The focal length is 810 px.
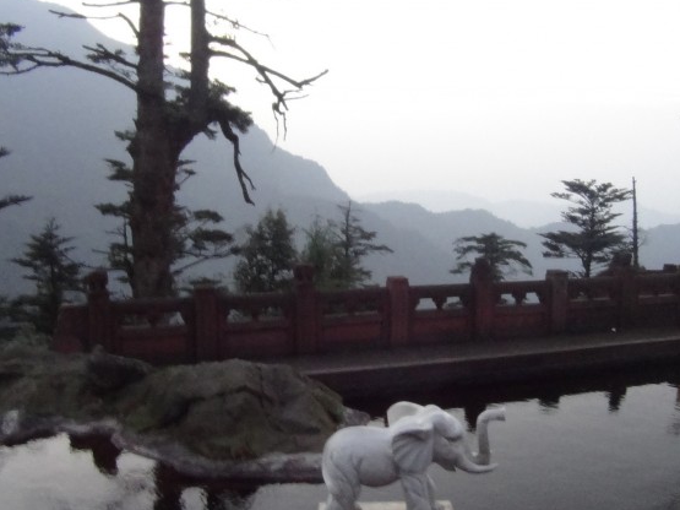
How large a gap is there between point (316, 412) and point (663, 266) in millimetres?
10911

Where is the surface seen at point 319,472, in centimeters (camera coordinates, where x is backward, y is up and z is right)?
(-782, -210, -21)

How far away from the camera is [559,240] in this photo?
1409 inches

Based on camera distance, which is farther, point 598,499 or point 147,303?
point 147,303

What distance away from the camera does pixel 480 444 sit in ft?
20.8

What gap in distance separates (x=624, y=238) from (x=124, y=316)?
28.6m

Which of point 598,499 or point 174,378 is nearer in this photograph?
point 598,499

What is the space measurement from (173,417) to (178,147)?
658 cm

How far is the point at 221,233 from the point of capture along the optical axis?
2428 centimetres

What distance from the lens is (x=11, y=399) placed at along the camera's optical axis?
30.6 feet

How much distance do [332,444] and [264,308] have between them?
5644 millimetres

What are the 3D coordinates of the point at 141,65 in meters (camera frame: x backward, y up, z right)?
(-13.45, 3.21, -3.36)

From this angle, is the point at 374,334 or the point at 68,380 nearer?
the point at 68,380

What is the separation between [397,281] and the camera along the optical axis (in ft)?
41.0

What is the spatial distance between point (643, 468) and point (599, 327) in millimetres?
6281

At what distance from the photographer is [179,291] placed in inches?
762

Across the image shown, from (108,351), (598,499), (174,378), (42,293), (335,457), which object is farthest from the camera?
(42,293)

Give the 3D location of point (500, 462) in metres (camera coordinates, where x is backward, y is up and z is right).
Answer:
(-8.44, -2.10, 1.60)

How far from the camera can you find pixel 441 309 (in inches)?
510

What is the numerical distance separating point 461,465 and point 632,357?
311 inches

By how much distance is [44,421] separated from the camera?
8987mm

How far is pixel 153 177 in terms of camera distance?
1324cm

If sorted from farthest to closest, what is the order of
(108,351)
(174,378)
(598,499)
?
(108,351) → (174,378) → (598,499)
